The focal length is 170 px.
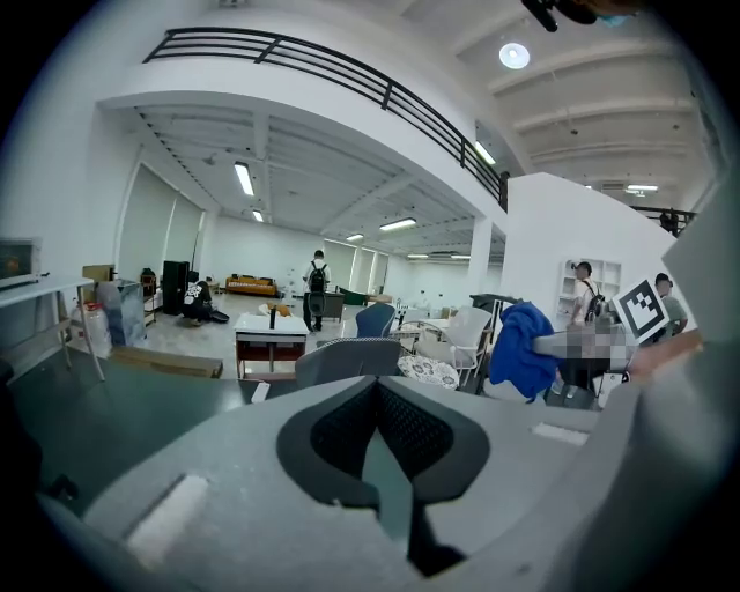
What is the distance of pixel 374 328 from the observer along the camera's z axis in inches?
51.83

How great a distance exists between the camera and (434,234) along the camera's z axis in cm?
469.8

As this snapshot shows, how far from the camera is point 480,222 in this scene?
264.0 centimetres

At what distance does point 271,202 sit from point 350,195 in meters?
2.372

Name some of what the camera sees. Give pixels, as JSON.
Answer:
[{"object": "hall", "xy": [315, 288]}]

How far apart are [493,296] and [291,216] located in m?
5.317

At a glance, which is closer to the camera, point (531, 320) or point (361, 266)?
point (531, 320)

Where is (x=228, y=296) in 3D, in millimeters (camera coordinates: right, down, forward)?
(-4634, 154, 4652)

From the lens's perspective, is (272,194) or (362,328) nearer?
(362,328)

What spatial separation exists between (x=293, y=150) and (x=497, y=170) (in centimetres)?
451.9

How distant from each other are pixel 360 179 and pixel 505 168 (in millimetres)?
3695

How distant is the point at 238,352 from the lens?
123.8 cm

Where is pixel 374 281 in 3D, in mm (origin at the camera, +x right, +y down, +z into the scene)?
(20, -346, 5851)

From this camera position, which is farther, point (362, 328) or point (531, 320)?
point (362, 328)

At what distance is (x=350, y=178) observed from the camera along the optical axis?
2.616 m

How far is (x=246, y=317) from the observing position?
1446 millimetres

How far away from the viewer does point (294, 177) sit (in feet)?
8.925

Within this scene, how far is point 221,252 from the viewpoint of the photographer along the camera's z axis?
4.299 m
